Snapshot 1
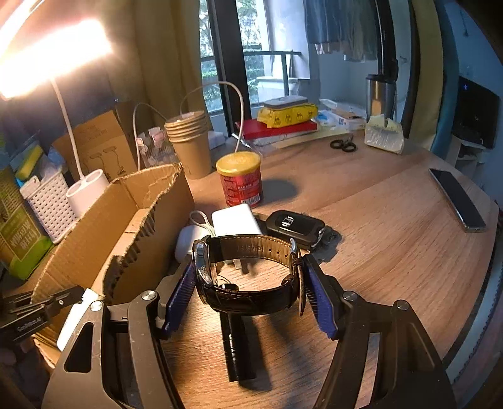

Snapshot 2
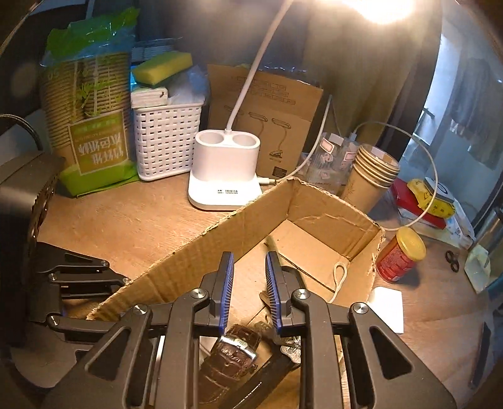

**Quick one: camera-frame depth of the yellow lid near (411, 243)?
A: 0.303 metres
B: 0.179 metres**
B

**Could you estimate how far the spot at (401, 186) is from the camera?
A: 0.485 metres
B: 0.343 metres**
B

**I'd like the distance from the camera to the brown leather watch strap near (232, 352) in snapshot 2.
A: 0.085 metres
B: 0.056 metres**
A

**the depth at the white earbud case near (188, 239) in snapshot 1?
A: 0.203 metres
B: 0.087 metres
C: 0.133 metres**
A

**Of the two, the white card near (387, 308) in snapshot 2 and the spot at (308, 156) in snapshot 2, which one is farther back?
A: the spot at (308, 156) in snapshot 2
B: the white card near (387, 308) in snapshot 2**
A

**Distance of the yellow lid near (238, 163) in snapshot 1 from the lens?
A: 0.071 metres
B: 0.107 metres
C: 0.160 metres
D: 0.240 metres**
D

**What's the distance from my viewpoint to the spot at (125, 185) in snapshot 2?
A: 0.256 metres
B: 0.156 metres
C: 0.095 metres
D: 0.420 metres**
A

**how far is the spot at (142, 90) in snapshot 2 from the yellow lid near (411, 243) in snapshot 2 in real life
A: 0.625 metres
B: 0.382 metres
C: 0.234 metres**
B

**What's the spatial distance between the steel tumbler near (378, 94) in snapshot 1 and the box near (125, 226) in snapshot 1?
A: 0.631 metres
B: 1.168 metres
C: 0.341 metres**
A

